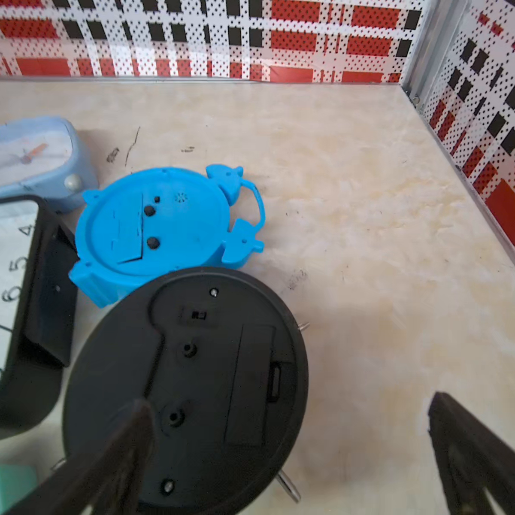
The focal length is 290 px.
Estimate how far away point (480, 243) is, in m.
0.280
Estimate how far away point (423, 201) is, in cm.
30.8
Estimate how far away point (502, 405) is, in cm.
20.0
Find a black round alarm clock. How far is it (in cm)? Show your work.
Pixel: (192, 369)
Edge pixels: (66, 391), (307, 391)
Apparent size = 307 - 66 = 241 px
Real size ≈ 11.6 cm
Distance = focal length × real size / apparent size = 290 × 11.6 / 241 = 14.0 cm
